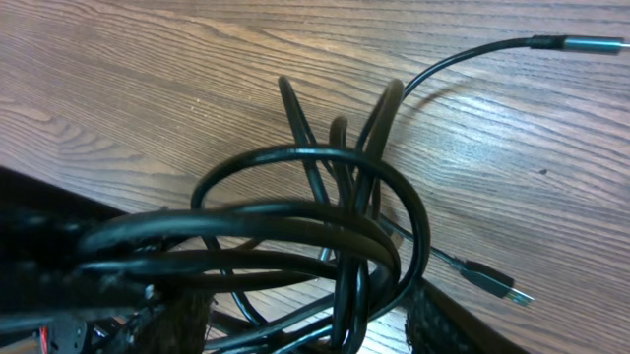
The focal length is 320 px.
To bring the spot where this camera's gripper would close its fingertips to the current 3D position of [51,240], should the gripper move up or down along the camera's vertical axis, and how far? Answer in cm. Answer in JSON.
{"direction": "up", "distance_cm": 2.3}

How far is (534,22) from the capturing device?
22.6 centimetres

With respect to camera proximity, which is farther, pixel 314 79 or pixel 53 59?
pixel 53 59

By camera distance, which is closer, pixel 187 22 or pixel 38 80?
pixel 187 22

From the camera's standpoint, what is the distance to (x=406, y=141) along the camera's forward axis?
259mm

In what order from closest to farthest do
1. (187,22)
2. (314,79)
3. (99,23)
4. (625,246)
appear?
(625,246), (314,79), (187,22), (99,23)

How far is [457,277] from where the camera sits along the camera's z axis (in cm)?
24.4

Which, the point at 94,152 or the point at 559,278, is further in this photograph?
the point at 94,152

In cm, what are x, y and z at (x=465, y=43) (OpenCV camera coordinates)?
(11.7, -10.1, 24.3)

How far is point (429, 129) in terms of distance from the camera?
252 mm

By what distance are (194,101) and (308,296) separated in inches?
9.11

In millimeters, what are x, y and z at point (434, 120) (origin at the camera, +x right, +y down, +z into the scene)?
(96, -43, 251)

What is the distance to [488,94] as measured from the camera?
23.7cm

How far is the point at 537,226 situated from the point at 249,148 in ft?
0.813

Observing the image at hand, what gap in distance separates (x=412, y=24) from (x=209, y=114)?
8.37 inches

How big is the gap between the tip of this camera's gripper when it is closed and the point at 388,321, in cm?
20.0

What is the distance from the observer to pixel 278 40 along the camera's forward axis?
30.3 cm

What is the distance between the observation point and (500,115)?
233mm

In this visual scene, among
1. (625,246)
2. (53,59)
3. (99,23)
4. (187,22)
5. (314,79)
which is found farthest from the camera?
(53,59)

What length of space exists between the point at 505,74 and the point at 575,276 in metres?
0.150

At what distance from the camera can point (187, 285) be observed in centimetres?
7.5

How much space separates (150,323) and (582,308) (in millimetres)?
271

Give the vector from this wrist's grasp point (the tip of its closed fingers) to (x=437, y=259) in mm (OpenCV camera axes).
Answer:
(99, 31, 155)

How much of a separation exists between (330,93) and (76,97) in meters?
0.354

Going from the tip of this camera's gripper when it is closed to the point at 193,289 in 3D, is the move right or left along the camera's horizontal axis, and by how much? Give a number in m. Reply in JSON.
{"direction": "left", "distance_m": 0.029}

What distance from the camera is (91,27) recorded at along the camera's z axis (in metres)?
0.406

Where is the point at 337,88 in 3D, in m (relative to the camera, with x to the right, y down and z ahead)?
(0.022, -0.077, 0.281)
